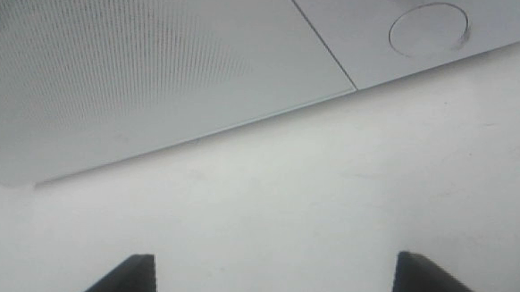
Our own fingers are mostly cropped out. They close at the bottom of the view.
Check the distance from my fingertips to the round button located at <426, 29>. 13.8 centimetres
